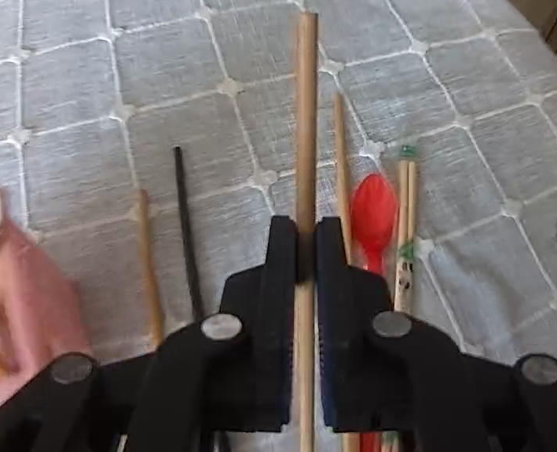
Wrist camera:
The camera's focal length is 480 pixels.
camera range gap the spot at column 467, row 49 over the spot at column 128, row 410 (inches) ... 10
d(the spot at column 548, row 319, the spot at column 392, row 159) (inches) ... 6
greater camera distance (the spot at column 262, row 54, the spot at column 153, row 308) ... spot at column 262, row 54
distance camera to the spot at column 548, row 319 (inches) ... 10
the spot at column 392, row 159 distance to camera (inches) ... 12
